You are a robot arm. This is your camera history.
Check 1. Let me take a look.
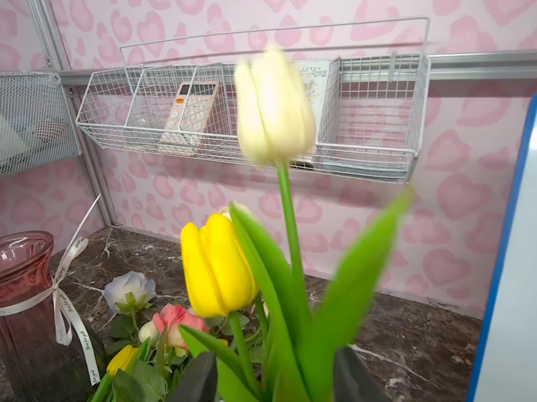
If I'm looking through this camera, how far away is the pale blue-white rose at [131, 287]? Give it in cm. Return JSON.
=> {"result_cm": 48.7}
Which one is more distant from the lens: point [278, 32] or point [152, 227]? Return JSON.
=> {"result": "point [152, 227]"}
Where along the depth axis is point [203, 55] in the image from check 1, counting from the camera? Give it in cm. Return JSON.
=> {"result_cm": 55.1}
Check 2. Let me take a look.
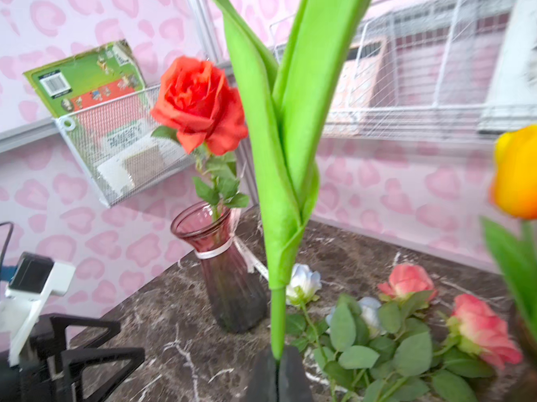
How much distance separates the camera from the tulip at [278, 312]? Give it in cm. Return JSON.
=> {"result_cm": 7.9}
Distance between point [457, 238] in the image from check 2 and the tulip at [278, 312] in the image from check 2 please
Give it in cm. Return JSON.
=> {"result_cm": 56.1}
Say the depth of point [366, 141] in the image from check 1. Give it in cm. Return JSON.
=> {"result_cm": 47.5}
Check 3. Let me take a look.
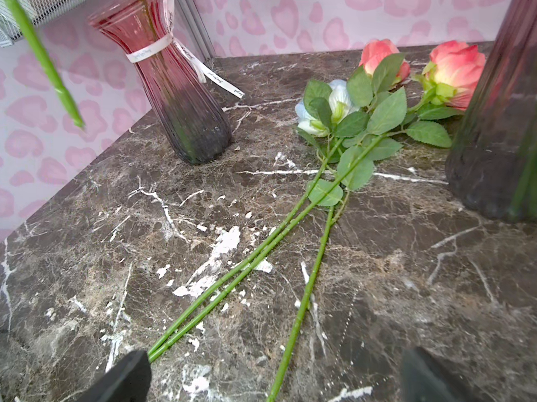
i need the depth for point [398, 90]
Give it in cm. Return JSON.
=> {"result_cm": 33.5}
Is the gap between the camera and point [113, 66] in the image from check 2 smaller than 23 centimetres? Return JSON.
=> {"result": false}
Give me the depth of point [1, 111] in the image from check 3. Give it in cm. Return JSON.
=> {"result_cm": 53.5}
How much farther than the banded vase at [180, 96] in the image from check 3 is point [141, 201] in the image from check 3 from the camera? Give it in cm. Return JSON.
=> {"result_cm": 6.3}
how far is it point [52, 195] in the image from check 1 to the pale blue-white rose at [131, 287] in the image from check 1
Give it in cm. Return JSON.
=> {"result_cm": 44.0}
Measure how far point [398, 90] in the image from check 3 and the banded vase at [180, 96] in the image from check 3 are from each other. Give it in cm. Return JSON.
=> {"result_cm": 29.4}
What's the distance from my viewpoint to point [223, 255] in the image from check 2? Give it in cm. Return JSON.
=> {"result_cm": 43.1}
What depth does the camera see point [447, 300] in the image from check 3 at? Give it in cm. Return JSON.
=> {"result_cm": 21.6}
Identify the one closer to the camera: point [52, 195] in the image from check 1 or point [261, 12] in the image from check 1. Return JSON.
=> {"result": "point [261, 12] in the image from check 1"}
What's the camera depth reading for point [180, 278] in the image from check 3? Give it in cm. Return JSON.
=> {"result_cm": 32.5}
